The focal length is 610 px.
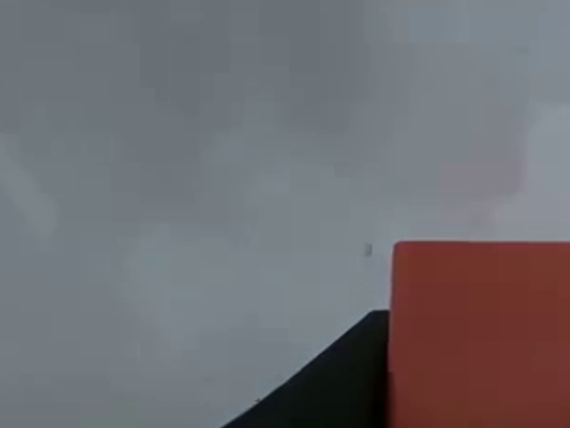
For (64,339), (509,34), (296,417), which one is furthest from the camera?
(64,339)

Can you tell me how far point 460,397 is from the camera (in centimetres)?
7.6

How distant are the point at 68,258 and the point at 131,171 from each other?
28 mm

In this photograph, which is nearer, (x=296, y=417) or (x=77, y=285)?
(x=296, y=417)

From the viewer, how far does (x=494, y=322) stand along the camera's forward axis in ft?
0.26

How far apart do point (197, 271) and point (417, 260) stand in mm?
70

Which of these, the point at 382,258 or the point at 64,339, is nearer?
the point at 382,258

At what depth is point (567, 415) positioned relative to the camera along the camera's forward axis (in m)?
0.07

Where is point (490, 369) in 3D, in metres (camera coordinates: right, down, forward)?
(0.027, 0.020, 0.076)

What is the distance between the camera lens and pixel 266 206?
131mm

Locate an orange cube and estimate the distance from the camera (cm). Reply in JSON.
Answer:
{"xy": [494, 324], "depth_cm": 7.8}

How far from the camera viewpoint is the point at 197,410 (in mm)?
164

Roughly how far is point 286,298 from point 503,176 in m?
0.06

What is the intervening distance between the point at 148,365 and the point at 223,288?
0.03 metres

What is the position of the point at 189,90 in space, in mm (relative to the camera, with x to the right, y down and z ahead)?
(-17, -23, 120)

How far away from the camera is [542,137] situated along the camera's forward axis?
0.12m

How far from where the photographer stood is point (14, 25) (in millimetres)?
117

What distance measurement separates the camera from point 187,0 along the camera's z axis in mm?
111
